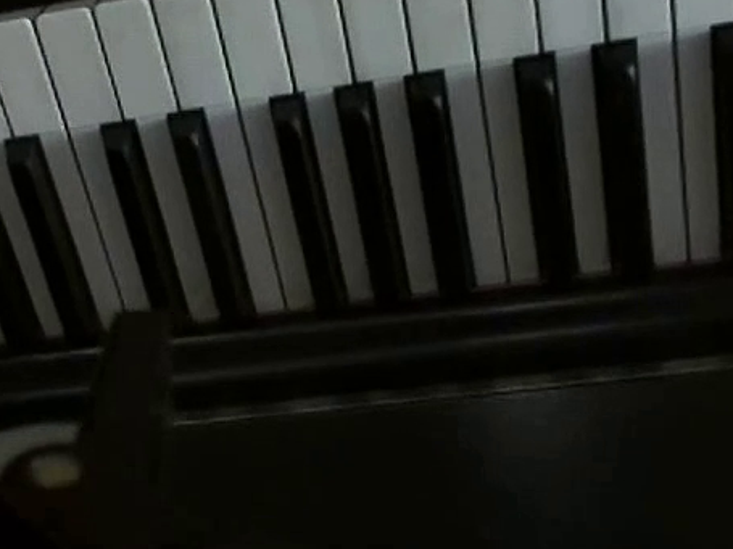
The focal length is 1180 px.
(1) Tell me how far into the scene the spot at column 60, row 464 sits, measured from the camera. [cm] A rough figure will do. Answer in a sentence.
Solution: From the viewpoint of this photo, the spot at column 60, row 464 is 11 centimetres away.
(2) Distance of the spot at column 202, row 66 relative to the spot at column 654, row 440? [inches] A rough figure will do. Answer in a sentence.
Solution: From the spot at column 654, row 440 to the spot at column 202, row 66 it is 9 inches.
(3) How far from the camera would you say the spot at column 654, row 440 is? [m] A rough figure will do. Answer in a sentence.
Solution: From where the picture was taken, the spot at column 654, row 440 is about 0.45 metres away.
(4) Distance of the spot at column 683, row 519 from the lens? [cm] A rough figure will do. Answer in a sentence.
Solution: Looking through the camera, the spot at column 683, row 519 is about 42 centimetres away.
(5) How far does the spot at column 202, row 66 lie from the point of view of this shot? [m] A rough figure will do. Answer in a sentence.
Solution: From the lens, the spot at column 202, row 66 is about 0.45 metres away.
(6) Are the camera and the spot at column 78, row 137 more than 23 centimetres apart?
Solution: yes
